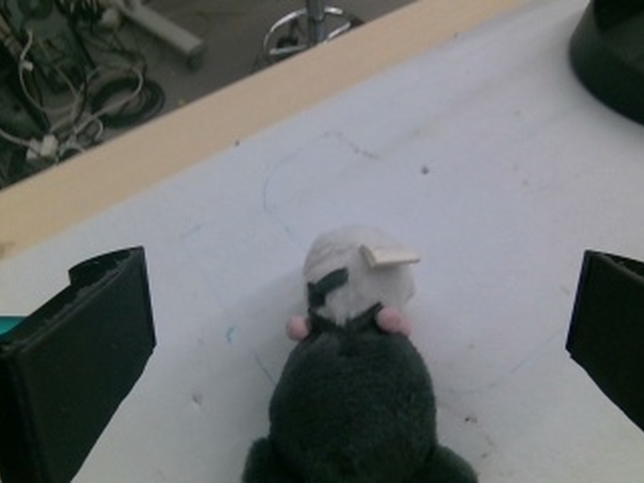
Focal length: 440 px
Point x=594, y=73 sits 29.4 cm from the camera.
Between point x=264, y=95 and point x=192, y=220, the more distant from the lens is point x=264, y=95.
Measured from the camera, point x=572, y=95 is 30.5 cm away.
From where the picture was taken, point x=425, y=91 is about 31.4 cm away.
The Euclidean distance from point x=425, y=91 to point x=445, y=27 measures 11.9 cm.
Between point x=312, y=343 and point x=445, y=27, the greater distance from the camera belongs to point x=445, y=27.
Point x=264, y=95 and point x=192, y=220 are 14.5 cm apart.
